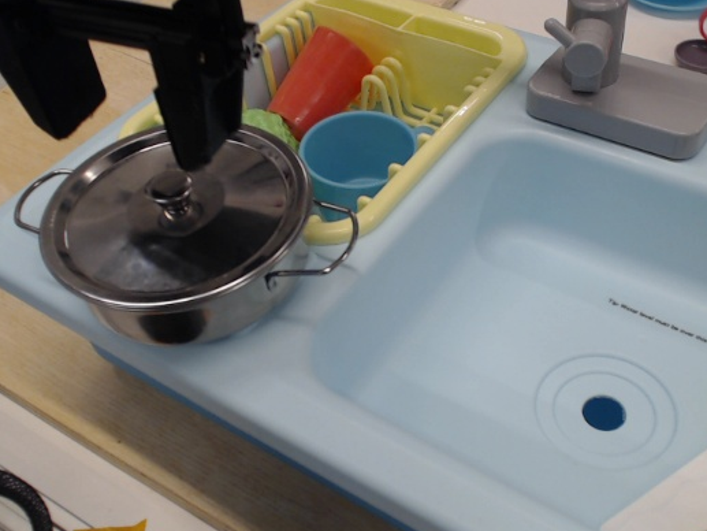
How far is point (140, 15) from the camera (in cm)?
24.5
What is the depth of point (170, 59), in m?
0.235
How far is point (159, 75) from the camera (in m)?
0.241
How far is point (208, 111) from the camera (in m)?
0.249
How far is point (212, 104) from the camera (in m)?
0.265
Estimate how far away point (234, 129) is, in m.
0.279
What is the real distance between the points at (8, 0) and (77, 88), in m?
0.038
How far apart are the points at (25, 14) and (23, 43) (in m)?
0.009
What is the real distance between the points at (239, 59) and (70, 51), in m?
0.077
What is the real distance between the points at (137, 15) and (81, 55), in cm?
4.9
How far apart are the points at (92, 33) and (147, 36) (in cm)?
2.1
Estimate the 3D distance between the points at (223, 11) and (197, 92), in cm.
2.5
